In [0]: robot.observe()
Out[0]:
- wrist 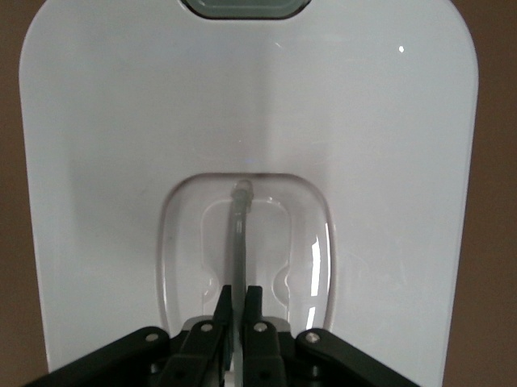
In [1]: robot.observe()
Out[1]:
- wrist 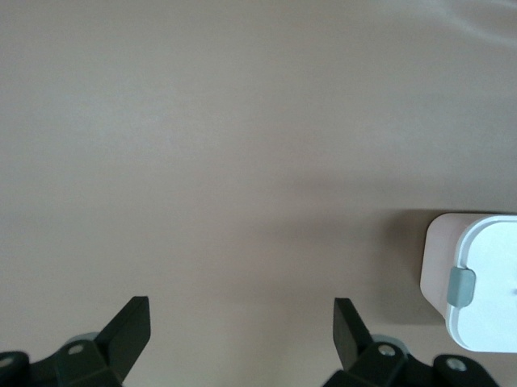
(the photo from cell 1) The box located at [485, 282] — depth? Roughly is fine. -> Around 50 cm.
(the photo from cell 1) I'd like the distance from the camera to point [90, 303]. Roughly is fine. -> 62 cm, roughly.
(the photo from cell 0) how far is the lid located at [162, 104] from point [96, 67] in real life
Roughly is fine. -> Around 4 cm, point to point.
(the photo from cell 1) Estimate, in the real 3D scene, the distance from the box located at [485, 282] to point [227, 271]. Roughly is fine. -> 45 cm
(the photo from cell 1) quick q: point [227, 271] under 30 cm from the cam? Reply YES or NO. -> NO
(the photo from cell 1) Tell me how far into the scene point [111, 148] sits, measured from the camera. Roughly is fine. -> 58 cm.
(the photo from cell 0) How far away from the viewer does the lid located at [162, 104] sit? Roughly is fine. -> Depth: 17 cm.
